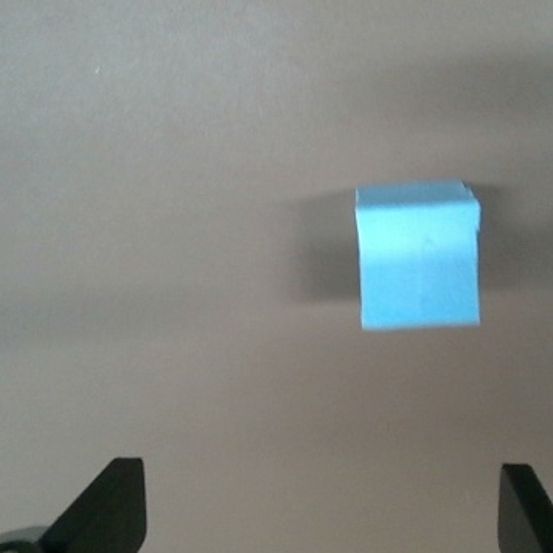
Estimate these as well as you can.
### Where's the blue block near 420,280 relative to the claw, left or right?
Right, judging by the image.

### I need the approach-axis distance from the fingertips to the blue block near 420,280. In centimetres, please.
13.4 cm.

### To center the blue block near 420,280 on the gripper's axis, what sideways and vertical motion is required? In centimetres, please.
You'd move 3.9 cm right and 4.6 cm up.

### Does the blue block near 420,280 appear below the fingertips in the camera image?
No.

